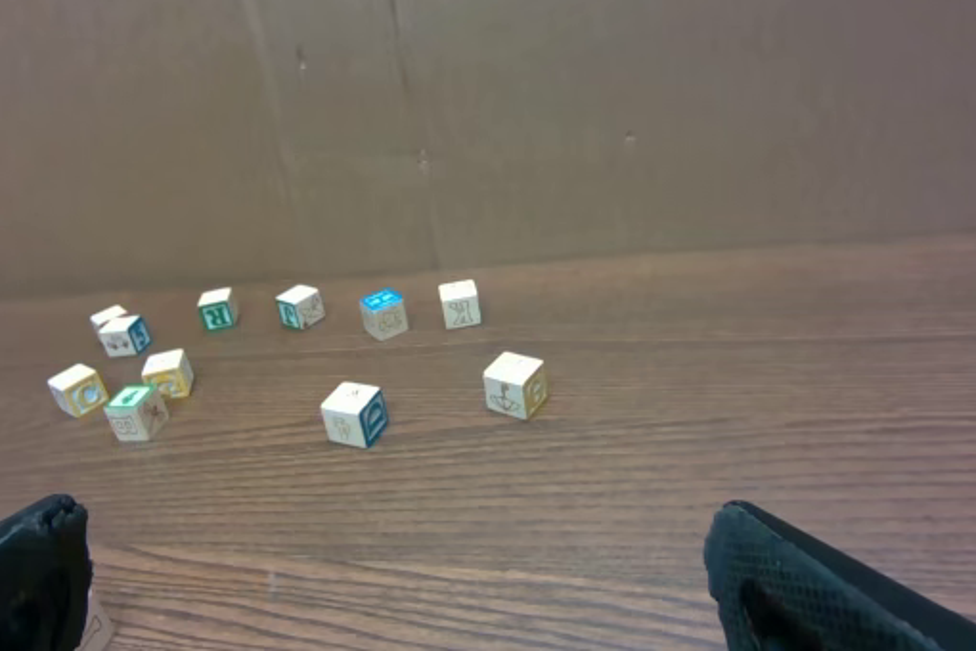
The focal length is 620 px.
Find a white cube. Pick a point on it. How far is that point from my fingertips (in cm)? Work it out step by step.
Where the fingertips would meet: at (410, 531), depth ≈ 9.5 cm
White cube: at (517, 383), depth ≈ 39.5 cm
Forward = object depth − fingertip depth = 39.5 − 9.5 = 30.0 cm
Right of the fingertips ≈ 6.8 cm
Down from the fingertips ≈ 1.6 cm
Total distance = √(forward² + right² + down²) = √(30.0² + 6.8² + 1.6²) = 30.8 cm
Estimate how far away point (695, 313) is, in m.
0.486
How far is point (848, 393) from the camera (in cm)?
37.4
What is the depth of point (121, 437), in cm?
46.5
